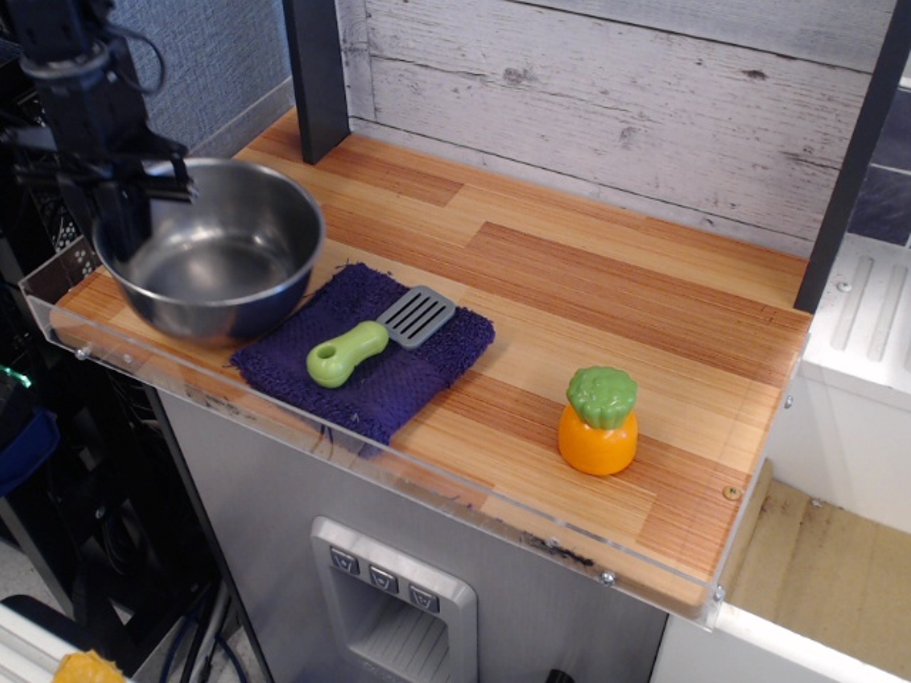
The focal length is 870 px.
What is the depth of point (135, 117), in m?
0.461
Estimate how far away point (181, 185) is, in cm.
44.7
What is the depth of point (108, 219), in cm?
46.1
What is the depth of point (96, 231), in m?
0.472
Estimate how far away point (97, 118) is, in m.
0.430
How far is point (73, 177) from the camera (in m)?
0.454
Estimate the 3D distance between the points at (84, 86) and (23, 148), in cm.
7.1
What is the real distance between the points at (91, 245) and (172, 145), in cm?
8.3
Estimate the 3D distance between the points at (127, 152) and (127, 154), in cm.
0.1
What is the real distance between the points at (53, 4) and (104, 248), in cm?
13.4
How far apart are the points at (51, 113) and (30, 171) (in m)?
0.050
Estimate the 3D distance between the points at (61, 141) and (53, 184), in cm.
3.6
